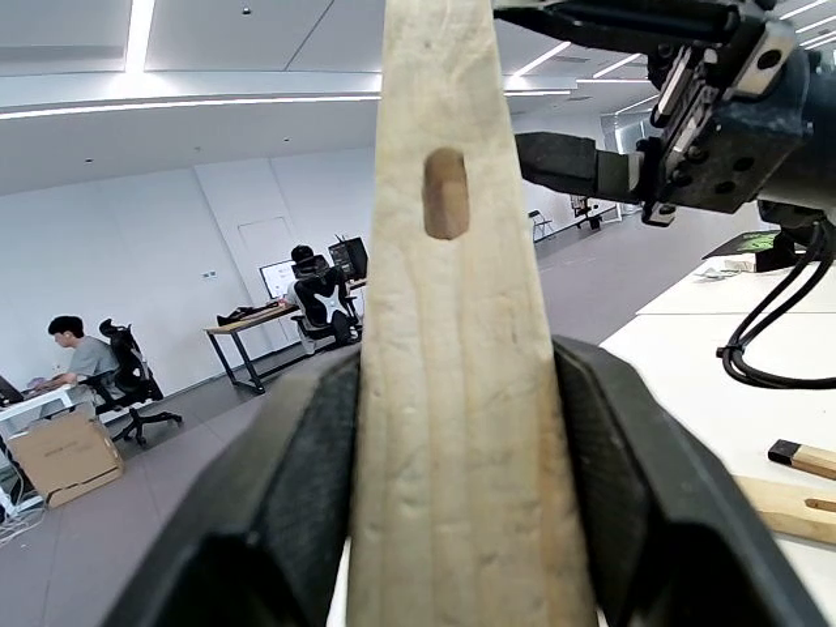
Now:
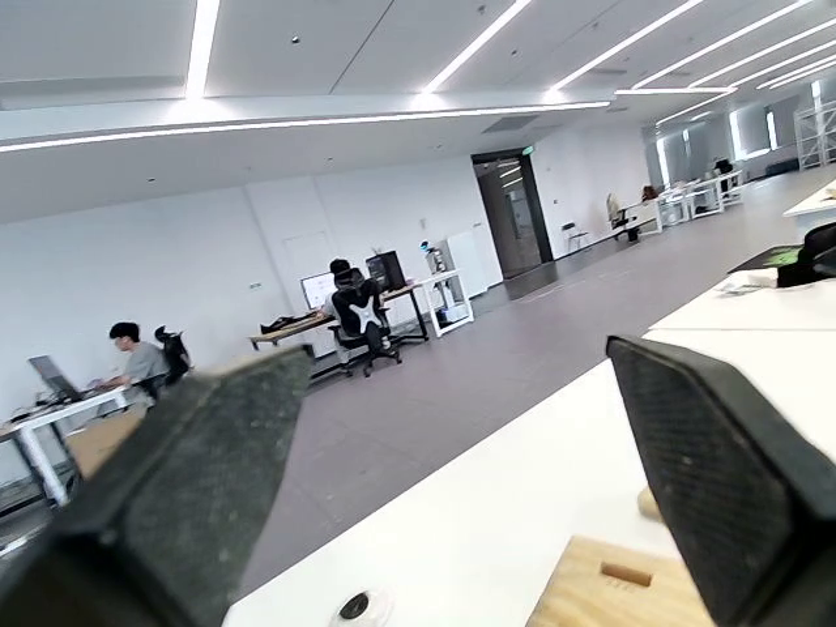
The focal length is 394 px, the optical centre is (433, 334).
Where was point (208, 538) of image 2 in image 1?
on the gripper
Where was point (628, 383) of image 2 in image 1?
on the gripper
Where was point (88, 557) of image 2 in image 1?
on the gripper
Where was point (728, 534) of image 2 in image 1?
on the gripper
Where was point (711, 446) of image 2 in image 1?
on the gripper
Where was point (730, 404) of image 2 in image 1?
on the gripper
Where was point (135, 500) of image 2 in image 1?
on the gripper
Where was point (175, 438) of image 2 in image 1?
on the gripper
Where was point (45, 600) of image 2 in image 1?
on the gripper
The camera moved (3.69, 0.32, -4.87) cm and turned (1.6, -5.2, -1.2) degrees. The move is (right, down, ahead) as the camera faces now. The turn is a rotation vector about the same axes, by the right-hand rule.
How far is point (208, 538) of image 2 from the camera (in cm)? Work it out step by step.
In image 1: it moves with the camera, so can't triangulate
Depth ≈ 5.9 cm
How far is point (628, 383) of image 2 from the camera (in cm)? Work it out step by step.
In image 1: it moves with the camera, so can't triangulate
Depth ≈ 8.7 cm
